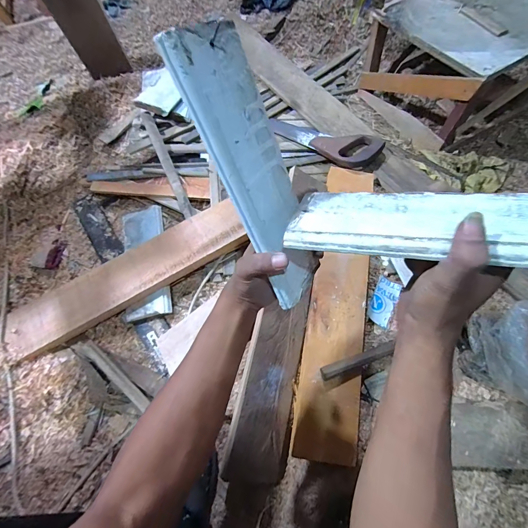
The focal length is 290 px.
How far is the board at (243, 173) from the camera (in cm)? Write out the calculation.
Endpoints: (171, 28), (300, 297)
Actual span ≈ 29.9 cm
Span in the image = √((300 - 171)² + (297 - 28)²) = 298 px
Distance from the camera = focal length × actual span / span in the image = 290 × 29.9 / 298 = 29.1 cm
